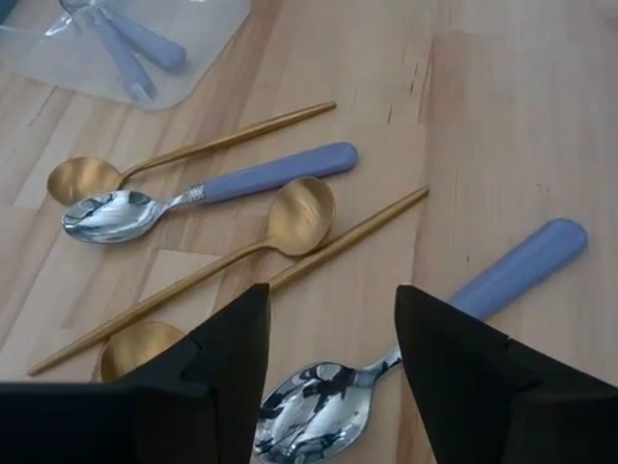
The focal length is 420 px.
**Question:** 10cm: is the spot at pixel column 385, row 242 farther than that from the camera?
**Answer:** yes

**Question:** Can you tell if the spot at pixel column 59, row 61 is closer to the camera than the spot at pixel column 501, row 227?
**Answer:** no

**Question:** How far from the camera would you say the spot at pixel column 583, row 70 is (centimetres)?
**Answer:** 23.5

